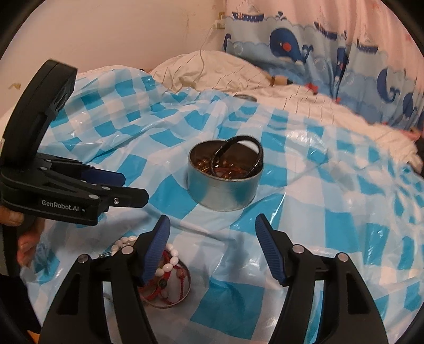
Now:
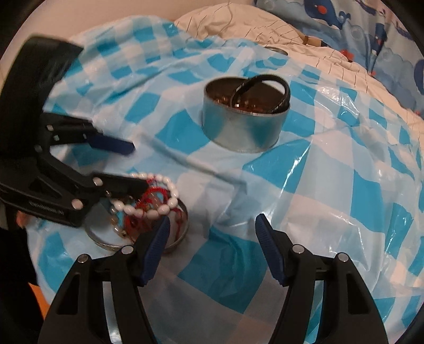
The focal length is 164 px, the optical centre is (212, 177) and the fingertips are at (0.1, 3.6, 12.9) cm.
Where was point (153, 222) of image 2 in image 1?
[160, 279]
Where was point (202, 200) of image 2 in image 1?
[199, 257]
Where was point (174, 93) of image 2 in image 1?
[159, 156]
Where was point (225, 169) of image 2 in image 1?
[214, 229]
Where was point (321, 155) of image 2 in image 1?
[294, 204]
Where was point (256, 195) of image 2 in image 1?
[244, 248]
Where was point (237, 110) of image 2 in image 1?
[219, 178]
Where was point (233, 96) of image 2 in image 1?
[213, 160]
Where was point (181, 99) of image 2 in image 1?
[166, 165]
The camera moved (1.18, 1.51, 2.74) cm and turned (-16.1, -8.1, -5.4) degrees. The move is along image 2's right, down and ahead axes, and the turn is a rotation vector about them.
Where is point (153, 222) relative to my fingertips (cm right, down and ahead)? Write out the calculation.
Match in image 1: (160, 279)
Lens distortion: too large to triangulate
Depth by eye ≈ 12.0 cm
Right of the camera ≈ -4.7 cm
Down from the camera ≈ 3.5 cm
Offset = (right, down, depth) - fingertips = (-4.7, 3.5, 12.0) - (0.1, 3.6, 12.9) = (-4.8, -0.1, -0.9) cm
Would the fingertips close on that exact spot? maybe
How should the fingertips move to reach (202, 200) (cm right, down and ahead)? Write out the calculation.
Match in image 1: (199, 257)
Lens distortion: too large to triangulate
Depth by eye ≈ 14.1 cm
Right of the camera = (x - centre x) · depth / focal length = (202 - 212) · 14.1 / 164 = -0.9 cm
Down from the camera = (y - centre y) · depth / focal length = (200 - 177) · 14.1 / 164 = 2.0 cm
Offset = (right, down, depth) - fingertips = (-0.9, 2.0, 14.1) - (0.1, 3.6, 12.9) = (-1.0, -1.6, 1.2) cm
Would the fingertips close on that exact spot? no
